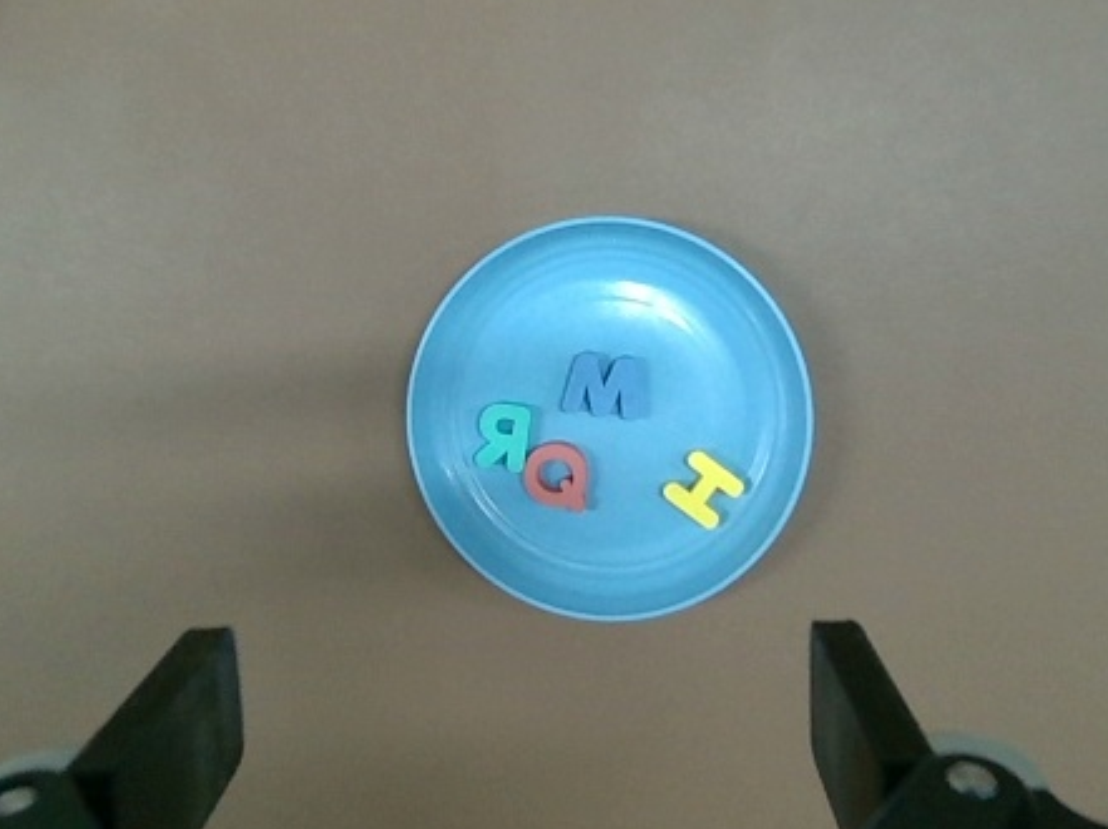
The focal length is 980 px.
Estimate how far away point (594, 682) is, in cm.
50.1
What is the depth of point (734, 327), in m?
0.479
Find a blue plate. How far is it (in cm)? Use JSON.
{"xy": [611, 403], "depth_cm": 48.4}
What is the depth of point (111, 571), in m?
0.523
